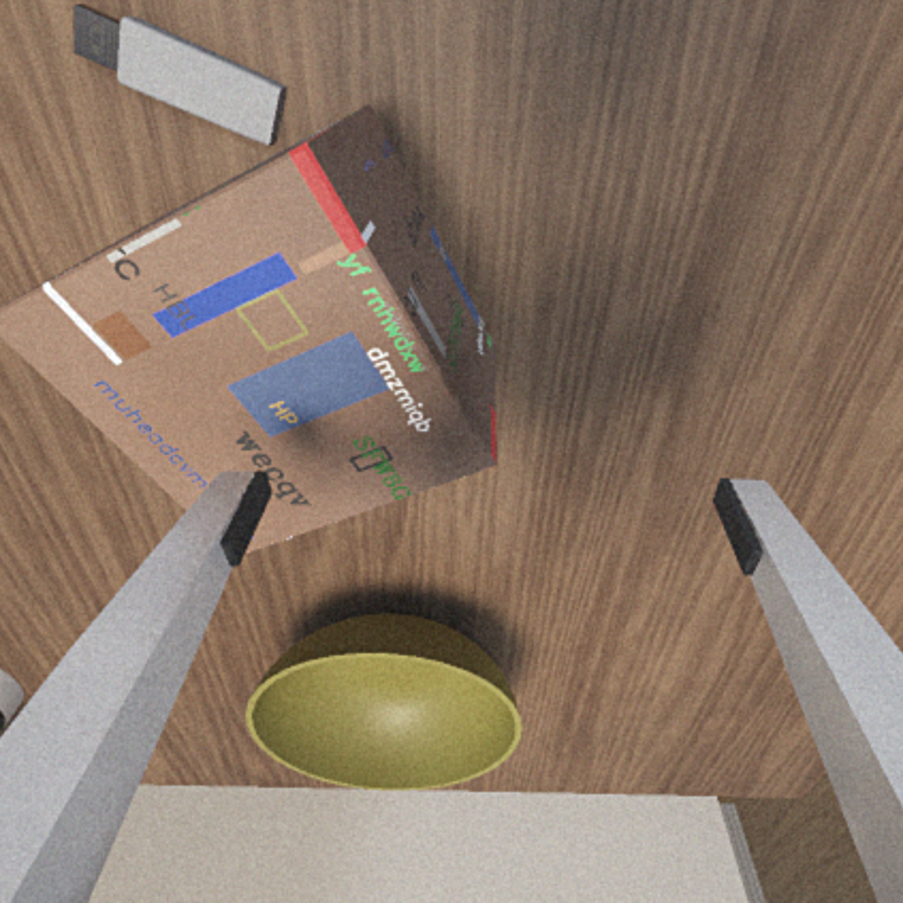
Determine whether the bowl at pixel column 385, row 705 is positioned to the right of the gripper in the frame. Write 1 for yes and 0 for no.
0
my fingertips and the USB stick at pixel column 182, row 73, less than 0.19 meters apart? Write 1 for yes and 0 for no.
1
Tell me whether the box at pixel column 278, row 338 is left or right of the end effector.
Confirmed: left.
